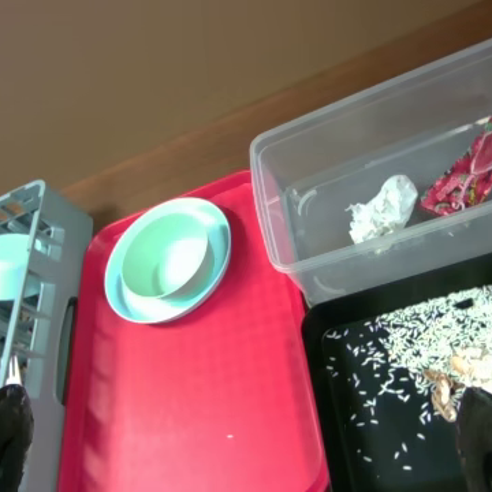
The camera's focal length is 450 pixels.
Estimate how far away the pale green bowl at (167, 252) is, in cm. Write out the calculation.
Actual span: about 10.7 cm
Edges: (165, 215), (165, 297)
Span in pixels = 297 - 215 = 82 px
Distance = focal length * actual span / span in pixels = 450 * 10.7 / 82 = 58.7 cm
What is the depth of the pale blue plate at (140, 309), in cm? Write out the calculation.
Actual span: about 18.3 cm
Edges: (117, 313), (220, 210)
Span in pixels = sqrt((220 - 117)^2 + (313 - 210)^2) = 146 px
Distance = focal length * actual span / span in pixels = 450 * 18.3 / 146 = 56.4 cm
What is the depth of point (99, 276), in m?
0.623
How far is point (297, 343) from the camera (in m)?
0.454
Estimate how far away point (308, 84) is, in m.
0.675
